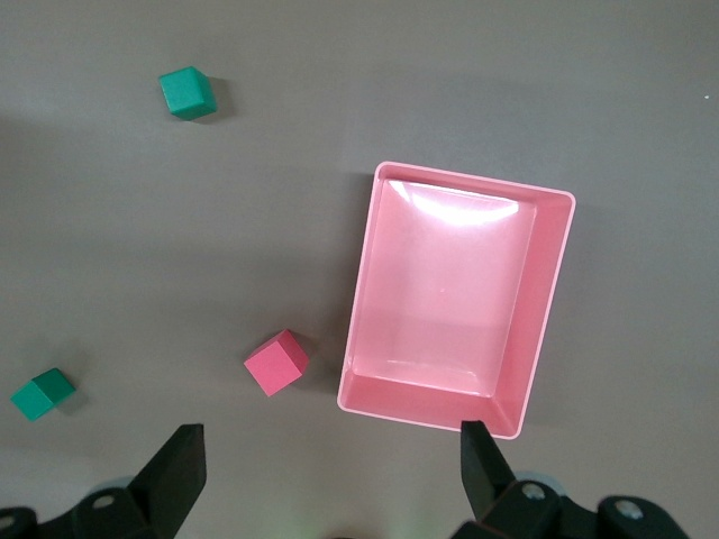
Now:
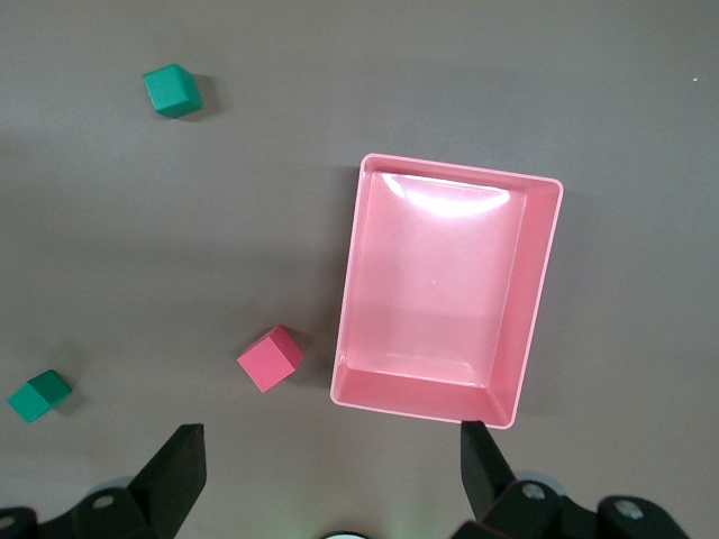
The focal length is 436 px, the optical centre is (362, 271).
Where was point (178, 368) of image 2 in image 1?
[183, 370]
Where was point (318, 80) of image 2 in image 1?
[333, 86]
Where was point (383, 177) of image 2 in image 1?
[396, 185]
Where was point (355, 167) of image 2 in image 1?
[367, 174]
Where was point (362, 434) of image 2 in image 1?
[366, 440]
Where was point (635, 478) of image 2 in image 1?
[638, 492]
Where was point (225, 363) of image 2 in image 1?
[231, 366]
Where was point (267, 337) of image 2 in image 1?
[275, 341]
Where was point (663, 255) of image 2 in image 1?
[671, 270]
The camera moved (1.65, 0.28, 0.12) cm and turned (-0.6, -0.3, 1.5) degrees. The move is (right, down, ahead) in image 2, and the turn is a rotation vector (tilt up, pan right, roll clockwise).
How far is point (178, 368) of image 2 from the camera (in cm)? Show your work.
Same point in image 1: (183, 370)
Lens distortion: small
With the camera's turn undone = (183, 370) rotated by (0.6, 0.3, -1.5) degrees = (189, 370)
Shift in x = 189 − 178 = 11 px
Pixels from centre = 189 − 362 = -173 px
Depth = (focal length × move right − pixels from centre × move ahead) / shift = (436 × 1.65 − (-173) × 0.12) / 11 = (719.4 − (-20.76)) / 11 = 740.16 / 11 = 67.3 cm
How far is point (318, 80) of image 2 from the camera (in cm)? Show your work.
Same point in image 1: (333, 86)
Lens distortion: small
With the camera's turn undone = (333, 86) rotated by (0.6, 0.3, -1.5) degrees = (330, 81)
Shift in x = 330 − 318 = 12 px
Pixels from centre = 330 − 362 = -32 px
Depth = (focal length × move right − pixels from centre × move ahead) / shift = (436 × 1.65 − (-32) × 0.12) / 12 = (719.4 − (-3.84)) / 12 = 723.24 / 12 = 60.3 cm
